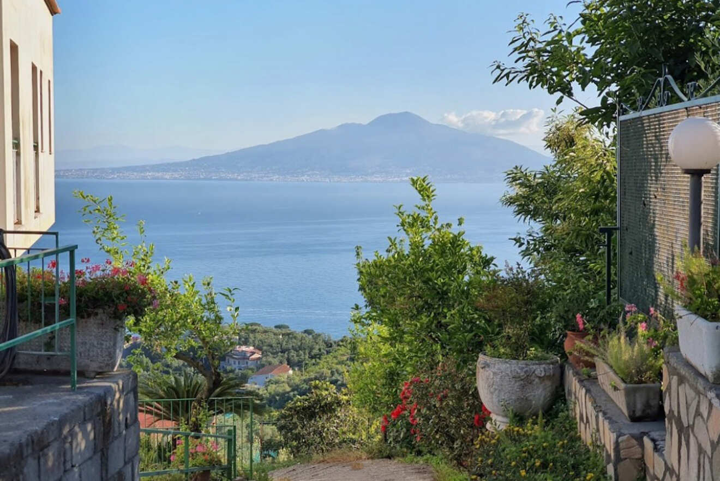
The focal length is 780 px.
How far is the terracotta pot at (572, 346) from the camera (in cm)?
604.7
